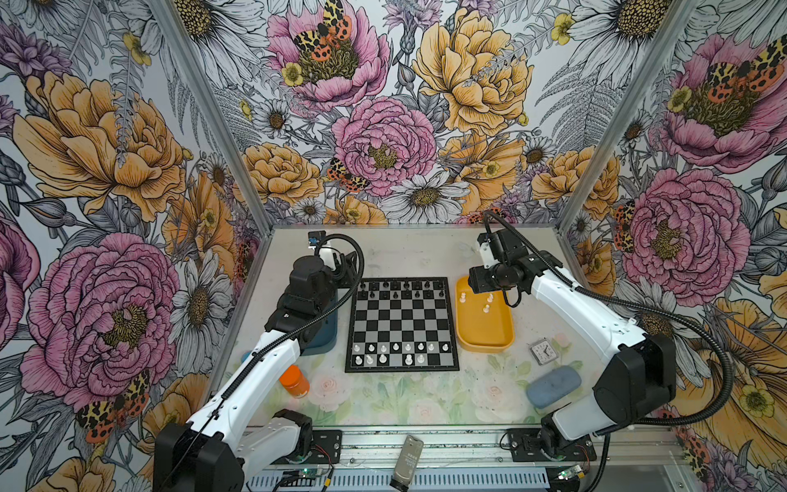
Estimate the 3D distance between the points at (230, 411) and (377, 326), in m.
0.534
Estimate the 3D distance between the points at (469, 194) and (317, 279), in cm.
75.7
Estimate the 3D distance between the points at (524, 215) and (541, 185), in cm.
14.9
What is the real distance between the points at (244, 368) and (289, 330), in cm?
9.3
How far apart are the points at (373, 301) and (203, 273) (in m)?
0.495
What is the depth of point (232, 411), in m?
0.431
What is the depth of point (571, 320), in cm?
52.6
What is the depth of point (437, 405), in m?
0.821
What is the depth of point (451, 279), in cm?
105.8
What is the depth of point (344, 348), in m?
0.912
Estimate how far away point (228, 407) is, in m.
0.434
